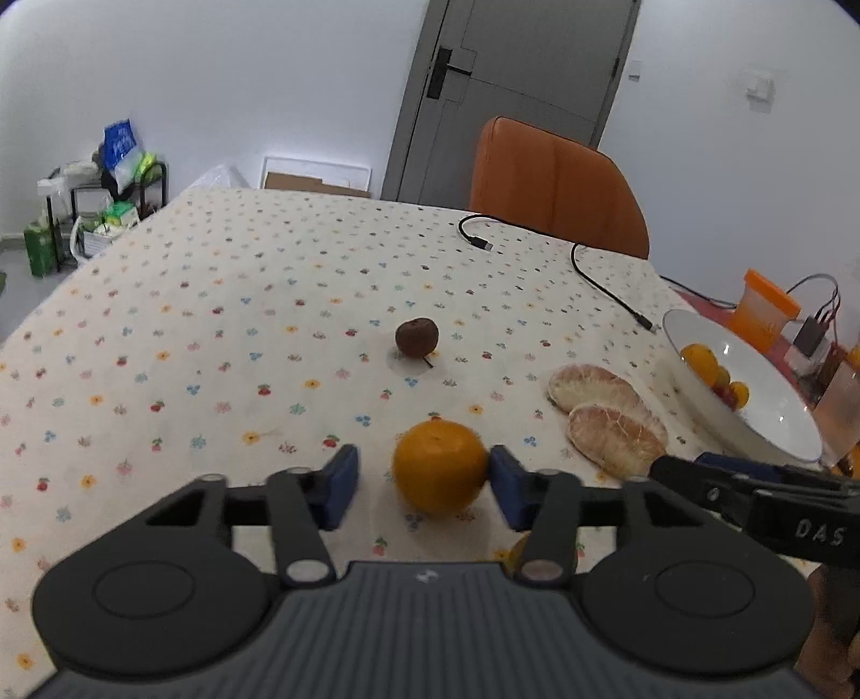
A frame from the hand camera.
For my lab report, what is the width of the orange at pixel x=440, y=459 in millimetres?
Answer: 34
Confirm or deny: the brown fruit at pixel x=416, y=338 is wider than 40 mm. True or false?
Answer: false
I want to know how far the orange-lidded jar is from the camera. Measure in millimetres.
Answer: 382
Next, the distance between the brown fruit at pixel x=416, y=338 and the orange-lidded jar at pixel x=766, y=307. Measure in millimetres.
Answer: 482
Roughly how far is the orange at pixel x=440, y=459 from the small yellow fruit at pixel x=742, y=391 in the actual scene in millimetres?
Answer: 300
